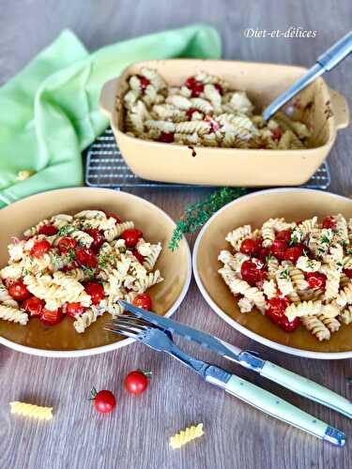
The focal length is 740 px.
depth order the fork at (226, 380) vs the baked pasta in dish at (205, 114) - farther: baked pasta in dish
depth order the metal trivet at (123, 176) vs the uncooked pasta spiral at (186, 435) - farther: metal trivet
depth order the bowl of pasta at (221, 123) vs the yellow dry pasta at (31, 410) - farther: bowl of pasta
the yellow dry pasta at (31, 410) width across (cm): 1.0
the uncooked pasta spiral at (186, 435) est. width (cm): 1.1
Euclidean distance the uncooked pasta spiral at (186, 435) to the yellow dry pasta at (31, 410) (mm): 131
